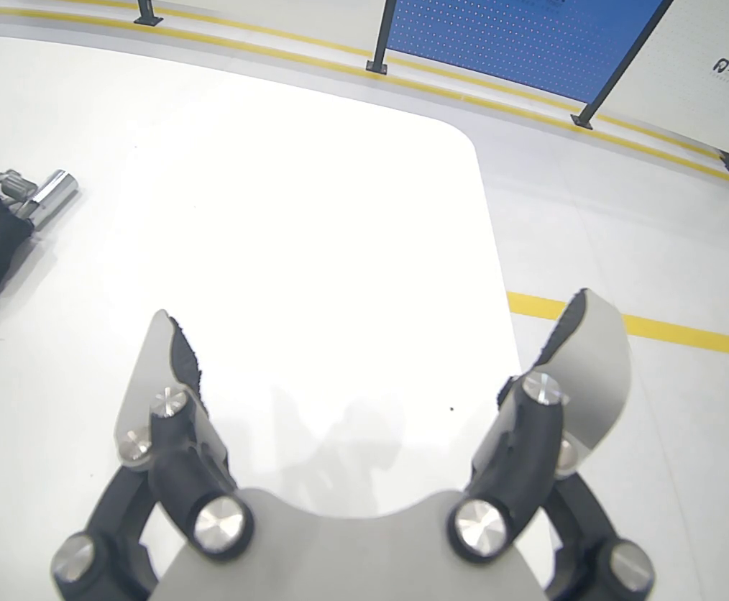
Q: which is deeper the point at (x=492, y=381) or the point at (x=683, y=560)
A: point at (x=683, y=560)
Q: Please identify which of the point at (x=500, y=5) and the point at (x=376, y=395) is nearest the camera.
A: point at (x=376, y=395)
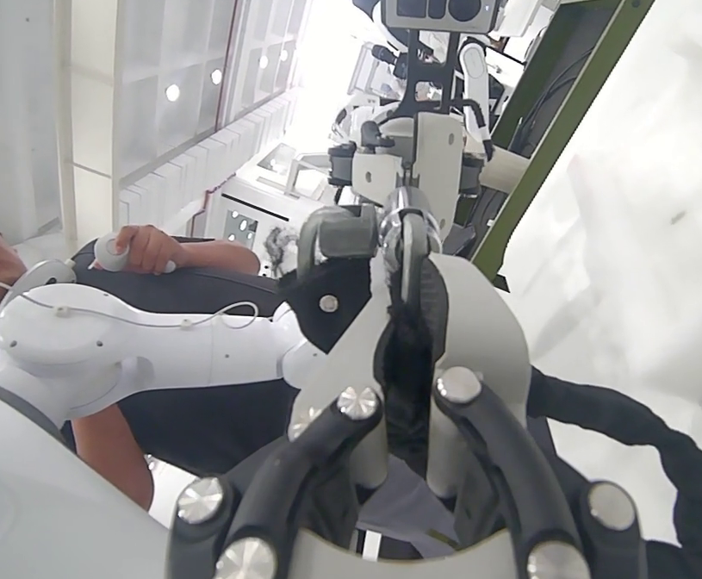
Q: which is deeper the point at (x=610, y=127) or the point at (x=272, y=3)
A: point at (x=272, y=3)
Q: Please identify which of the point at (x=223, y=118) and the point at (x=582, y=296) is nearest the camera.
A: point at (x=582, y=296)
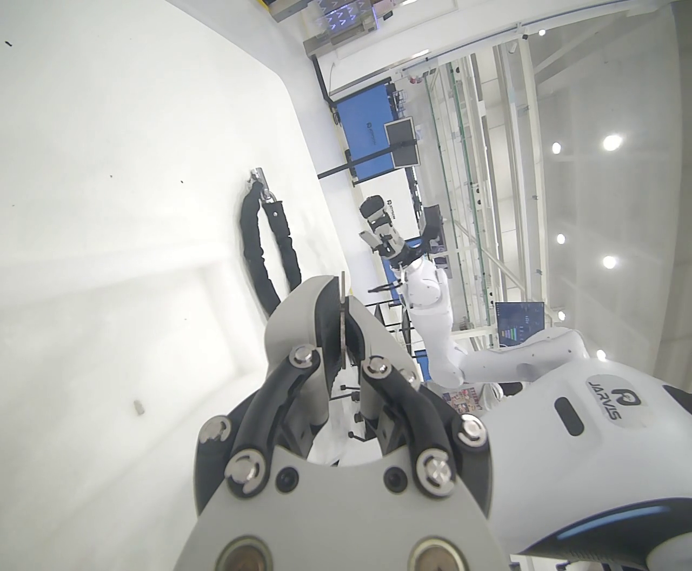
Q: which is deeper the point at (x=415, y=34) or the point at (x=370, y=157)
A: point at (x=415, y=34)
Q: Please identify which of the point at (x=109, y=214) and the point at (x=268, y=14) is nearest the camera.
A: point at (x=109, y=214)
